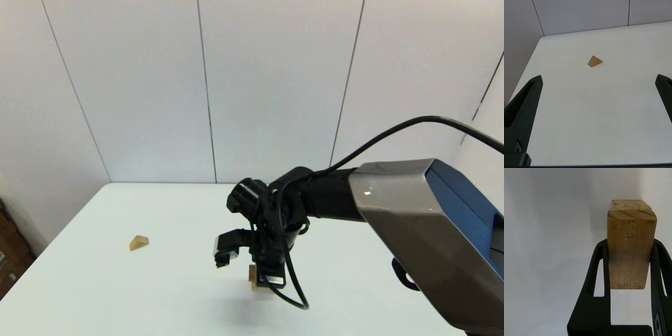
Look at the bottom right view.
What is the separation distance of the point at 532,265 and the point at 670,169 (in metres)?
0.212

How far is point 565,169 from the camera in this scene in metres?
0.180

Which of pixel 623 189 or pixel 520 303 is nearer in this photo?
pixel 623 189

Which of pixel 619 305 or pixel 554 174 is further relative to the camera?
pixel 619 305

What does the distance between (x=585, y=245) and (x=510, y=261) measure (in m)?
0.101

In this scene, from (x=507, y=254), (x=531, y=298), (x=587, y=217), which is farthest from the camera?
(x=531, y=298)

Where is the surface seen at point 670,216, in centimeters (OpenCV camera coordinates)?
(11.0, -4.8, 20.5)

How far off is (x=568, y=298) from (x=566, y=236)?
0.107 metres

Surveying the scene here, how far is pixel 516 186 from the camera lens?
0.618 ft

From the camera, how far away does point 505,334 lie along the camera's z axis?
0.301 m

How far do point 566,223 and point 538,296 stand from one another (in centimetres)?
12.5

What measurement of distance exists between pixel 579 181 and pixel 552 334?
0.262 m

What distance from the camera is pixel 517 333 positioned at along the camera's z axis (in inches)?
11.86

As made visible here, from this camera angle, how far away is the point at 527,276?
0.805ft

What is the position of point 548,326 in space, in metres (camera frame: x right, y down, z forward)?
(-0.067, 0.128, 0.296)

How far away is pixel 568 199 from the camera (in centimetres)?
19.5

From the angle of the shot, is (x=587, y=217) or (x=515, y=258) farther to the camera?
(x=515, y=258)

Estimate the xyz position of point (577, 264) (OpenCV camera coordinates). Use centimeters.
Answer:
(-1.3, 1.7, 23.8)

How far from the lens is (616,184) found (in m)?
0.187

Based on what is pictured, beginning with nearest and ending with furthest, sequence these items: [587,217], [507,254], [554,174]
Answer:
1. [554,174]
2. [587,217]
3. [507,254]

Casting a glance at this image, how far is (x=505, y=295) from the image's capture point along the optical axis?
0.852ft

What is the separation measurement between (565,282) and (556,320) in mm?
82

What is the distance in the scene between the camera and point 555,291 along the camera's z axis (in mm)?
260
